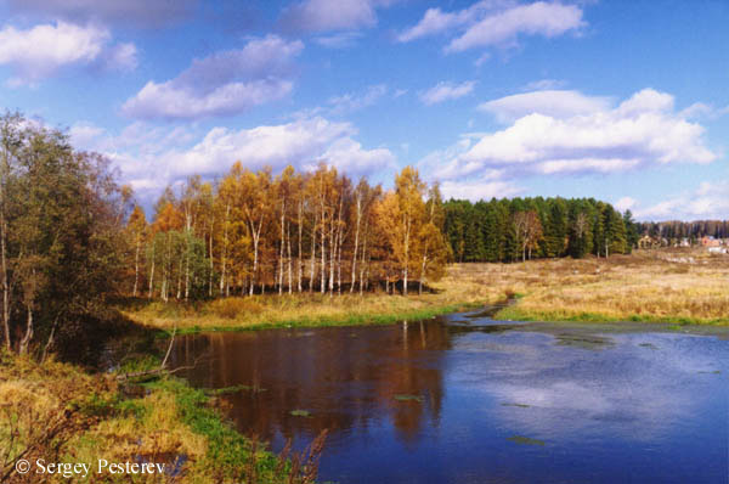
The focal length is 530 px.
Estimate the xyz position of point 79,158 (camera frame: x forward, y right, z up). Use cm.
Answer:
(2295, -1223, 357)

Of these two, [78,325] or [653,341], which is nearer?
[78,325]

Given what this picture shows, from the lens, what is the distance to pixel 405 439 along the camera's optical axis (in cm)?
1530

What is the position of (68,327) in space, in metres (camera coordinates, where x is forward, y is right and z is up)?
(23.14, -12.80, -3.71)

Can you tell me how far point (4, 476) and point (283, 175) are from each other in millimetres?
51386

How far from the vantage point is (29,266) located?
65.8 ft

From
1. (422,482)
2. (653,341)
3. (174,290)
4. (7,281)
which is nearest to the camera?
(422,482)

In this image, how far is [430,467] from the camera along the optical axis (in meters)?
13.2

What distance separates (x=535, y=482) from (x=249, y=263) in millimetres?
43467

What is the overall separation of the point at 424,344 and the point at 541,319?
51.7 feet

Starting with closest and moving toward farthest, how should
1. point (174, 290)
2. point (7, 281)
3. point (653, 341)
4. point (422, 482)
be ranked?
1. point (422, 482)
2. point (7, 281)
3. point (653, 341)
4. point (174, 290)

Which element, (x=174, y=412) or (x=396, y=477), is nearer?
(x=396, y=477)

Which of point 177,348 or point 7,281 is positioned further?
point 177,348

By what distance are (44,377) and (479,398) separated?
1536 centimetres

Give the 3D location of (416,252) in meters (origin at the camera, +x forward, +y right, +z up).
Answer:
(58.69, 5.67, -1.13)

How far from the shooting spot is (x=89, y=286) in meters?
23.0

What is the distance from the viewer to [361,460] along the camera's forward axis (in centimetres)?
1375

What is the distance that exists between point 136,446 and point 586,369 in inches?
777

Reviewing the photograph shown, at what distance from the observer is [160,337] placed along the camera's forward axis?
35.9 m

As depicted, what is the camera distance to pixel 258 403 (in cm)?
1938

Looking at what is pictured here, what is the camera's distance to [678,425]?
1617 centimetres

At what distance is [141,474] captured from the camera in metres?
8.76

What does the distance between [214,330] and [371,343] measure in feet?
44.2
